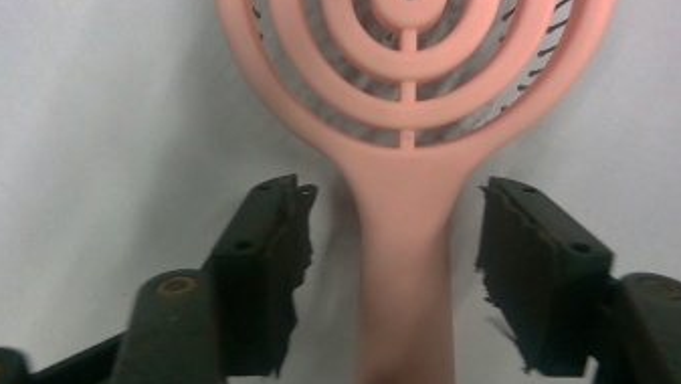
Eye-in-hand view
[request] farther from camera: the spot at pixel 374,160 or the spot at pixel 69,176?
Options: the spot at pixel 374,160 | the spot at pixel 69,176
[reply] the spot at pixel 69,176
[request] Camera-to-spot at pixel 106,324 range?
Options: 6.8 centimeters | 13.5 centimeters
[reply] 13.5 centimeters
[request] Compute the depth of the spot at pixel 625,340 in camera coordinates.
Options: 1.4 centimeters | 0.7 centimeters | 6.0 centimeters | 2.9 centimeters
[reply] 6.0 centimeters
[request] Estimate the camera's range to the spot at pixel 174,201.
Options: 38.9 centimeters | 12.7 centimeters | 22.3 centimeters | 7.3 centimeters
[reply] 12.7 centimeters
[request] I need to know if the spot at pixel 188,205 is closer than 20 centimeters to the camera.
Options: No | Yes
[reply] Yes
